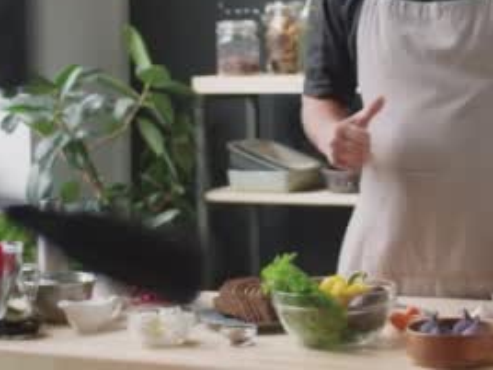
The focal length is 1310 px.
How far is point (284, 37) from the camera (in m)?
4.285
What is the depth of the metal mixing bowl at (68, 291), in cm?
230.9
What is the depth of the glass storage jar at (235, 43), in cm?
433.6
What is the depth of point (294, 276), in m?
2.082
